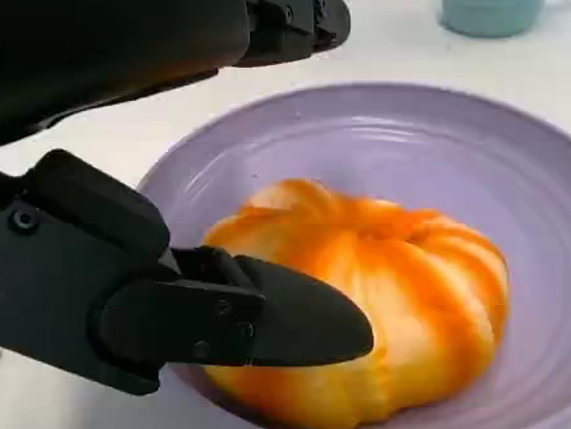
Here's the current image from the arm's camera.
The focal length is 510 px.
Q1. Tell me the distance from the camera to the plate located at (556, 150). Give it in centimeters.
A1. around 21 centimetres

Q2. Am I right that the spot at pixel (330, 393) is closer to the camera than the spot at pixel (440, 195), or not?
A2. yes

Q3. What is the distance between the camera and the spot at pixel (242, 157), in centimeters?
A3. around 25 centimetres

Q4. What is the true 3D distance from the spot at pixel (445, 45) to the plate located at (556, 150), in centimeters?
A4. around 16 centimetres

Q5. Tell me how far into the scene the spot at pixel (510, 30) sits, measured from the camera. Give it in centimeters.
A5. around 33 centimetres

Q6. is the spot at pixel (528, 84) more distant from the lens than the spot at pixel (445, 45)
A6. no

Q7. Find the distance between the spot at pixel (510, 30) and the spot at pixel (528, 84). Give it in centimeters.
A7. around 6 centimetres

